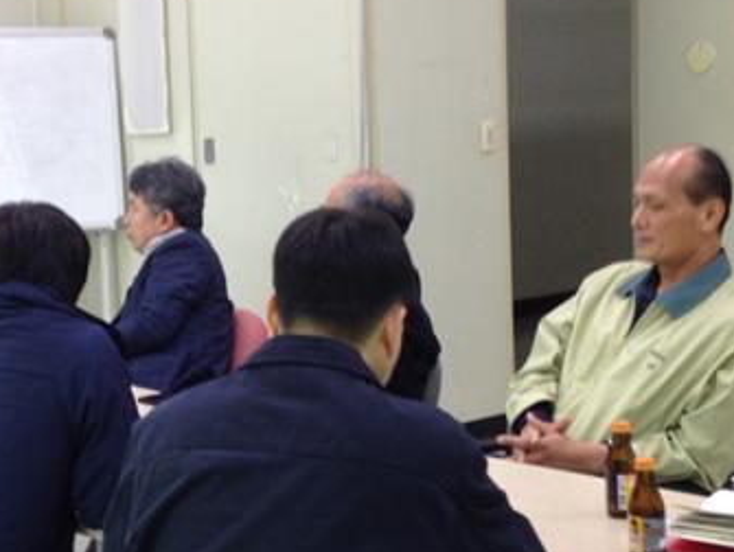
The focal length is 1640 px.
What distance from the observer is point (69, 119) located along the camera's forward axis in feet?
22.3

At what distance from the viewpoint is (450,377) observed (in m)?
6.40

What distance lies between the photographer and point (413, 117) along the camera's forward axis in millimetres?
6136

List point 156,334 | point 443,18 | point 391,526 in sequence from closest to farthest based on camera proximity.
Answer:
point 391,526
point 156,334
point 443,18

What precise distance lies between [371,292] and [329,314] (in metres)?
0.06

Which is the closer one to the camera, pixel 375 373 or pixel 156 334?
pixel 375 373

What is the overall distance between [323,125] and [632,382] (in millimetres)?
2958

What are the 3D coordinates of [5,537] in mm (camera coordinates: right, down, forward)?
(-582, 422, 2602)

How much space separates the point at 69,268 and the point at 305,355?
36.7 inches

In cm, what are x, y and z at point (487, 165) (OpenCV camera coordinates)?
(46, -43, 643)

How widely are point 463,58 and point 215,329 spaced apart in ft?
7.56

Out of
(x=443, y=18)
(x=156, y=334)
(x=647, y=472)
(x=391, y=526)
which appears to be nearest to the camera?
(x=391, y=526)

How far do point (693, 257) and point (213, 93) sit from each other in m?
3.50

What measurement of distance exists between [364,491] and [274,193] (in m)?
4.46

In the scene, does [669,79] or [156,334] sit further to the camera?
[669,79]

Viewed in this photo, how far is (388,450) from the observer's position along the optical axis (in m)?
1.95

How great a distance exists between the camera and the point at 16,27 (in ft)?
23.0

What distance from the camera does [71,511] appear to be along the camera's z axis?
107 inches

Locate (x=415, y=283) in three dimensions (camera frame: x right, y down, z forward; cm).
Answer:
(7, 1, 256)

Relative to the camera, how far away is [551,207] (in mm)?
9690

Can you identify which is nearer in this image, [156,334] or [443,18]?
[156,334]

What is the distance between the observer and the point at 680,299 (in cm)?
333

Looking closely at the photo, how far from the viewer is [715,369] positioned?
326 cm
